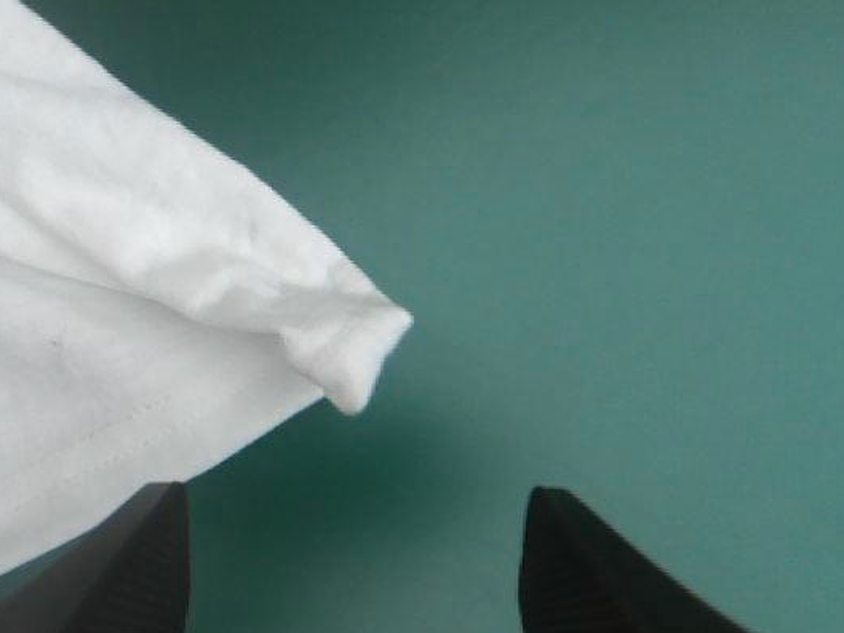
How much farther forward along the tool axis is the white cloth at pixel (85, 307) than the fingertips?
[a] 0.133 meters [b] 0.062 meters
b

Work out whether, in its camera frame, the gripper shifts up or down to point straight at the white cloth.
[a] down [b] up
b

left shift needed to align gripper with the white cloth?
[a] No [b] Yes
b

